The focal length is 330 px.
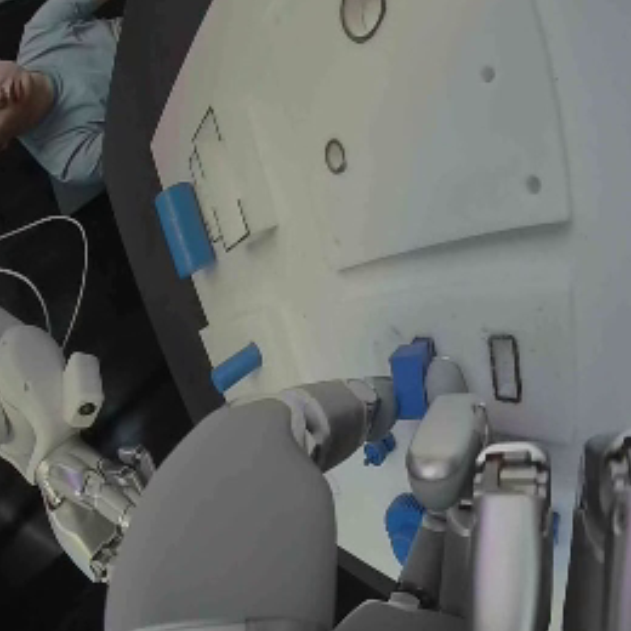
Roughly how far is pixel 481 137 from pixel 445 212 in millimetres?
26

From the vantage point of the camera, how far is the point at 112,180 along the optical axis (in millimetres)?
510

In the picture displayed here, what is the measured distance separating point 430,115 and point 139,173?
1.304ft

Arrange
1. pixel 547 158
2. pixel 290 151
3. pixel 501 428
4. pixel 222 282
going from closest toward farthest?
pixel 547 158, pixel 501 428, pixel 290 151, pixel 222 282

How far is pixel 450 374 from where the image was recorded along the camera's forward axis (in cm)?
12.5

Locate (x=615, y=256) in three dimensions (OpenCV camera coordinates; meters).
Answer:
(0.093, -0.022, 0.077)

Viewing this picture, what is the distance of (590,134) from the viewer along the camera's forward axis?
74 millimetres

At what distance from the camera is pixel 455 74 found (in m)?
0.097

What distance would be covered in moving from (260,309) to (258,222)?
0.197 ft

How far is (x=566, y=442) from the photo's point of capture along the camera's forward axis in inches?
4.04

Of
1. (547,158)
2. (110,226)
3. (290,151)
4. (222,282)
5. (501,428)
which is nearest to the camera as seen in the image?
(547,158)

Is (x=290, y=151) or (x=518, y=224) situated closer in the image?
(x=518, y=224)

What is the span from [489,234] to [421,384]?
0.055 m

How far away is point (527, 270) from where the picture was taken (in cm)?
10.1

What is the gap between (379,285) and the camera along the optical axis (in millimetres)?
159

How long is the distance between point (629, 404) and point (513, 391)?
47 mm

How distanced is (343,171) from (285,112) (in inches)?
2.04

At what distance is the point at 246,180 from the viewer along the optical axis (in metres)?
0.196

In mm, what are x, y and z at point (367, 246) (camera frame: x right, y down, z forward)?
(23, -26, 149)

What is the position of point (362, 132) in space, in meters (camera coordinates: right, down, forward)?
(0.017, -0.062, 0.132)

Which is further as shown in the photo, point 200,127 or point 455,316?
point 200,127

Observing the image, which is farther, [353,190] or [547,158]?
[353,190]

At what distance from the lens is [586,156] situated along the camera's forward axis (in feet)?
0.254
